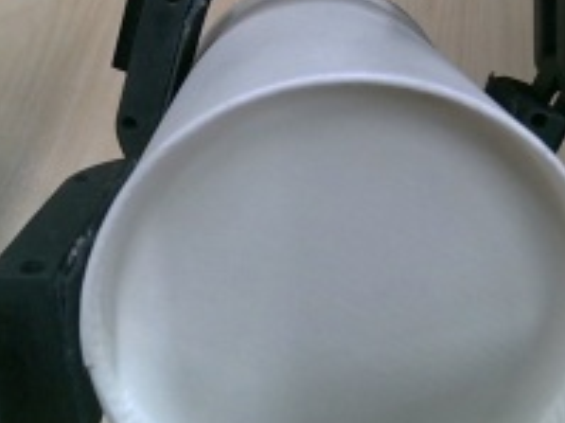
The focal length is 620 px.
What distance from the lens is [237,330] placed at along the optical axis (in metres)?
0.072

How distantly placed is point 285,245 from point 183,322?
0.050 feet

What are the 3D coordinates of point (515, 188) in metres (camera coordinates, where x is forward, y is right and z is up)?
(0.066, 0.025, 0.003)

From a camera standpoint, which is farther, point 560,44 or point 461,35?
point 461,35

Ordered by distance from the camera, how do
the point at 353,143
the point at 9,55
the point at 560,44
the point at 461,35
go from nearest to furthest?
the point at 353,143, the point at 560,44, the point at 9,55, the point at 461,35

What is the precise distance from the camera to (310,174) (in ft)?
0.217

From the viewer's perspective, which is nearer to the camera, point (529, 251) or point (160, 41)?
point (529, 251)

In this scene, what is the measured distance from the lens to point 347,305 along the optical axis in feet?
0.232

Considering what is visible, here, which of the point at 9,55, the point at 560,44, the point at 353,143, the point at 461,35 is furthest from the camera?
the point at 461,35

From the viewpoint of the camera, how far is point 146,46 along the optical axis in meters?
0.113

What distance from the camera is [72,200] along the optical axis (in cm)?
8.3

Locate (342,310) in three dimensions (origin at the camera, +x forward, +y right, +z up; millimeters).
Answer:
(71, 7, -11)

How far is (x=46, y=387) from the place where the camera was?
0.071 metres

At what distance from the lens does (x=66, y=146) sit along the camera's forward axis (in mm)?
209

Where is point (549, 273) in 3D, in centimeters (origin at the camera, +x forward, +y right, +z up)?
(7.0, 2.9, -0.7)

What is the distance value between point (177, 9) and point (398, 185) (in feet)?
0.208

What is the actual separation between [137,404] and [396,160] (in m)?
0.042

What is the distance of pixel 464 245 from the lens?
2.70 inches

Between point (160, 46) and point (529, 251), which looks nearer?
point (529, 251)

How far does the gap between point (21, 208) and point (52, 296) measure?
5.44 inches

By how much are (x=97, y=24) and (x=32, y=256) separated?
19.5cm

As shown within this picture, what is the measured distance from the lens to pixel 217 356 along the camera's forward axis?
7.3 centimetres

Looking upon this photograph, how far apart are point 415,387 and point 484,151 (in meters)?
0.029
